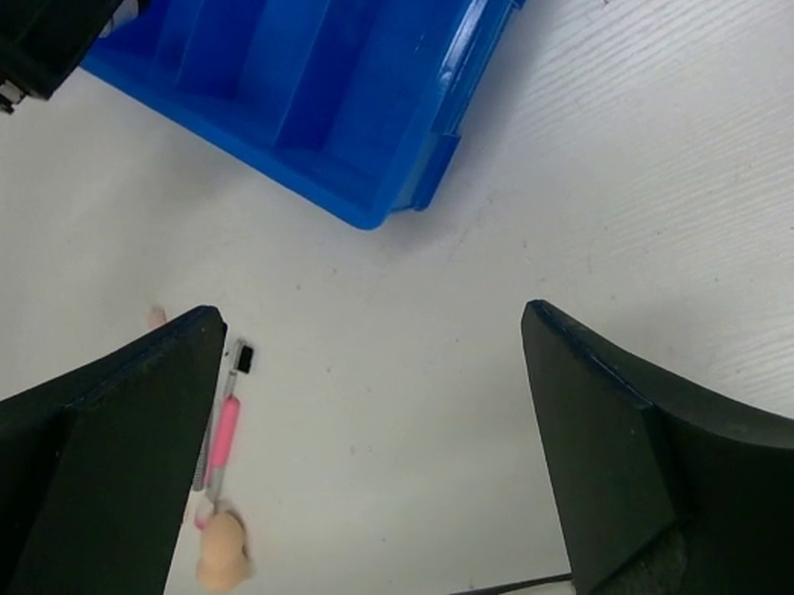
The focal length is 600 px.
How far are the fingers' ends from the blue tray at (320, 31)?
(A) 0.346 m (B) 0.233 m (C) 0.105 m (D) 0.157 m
B

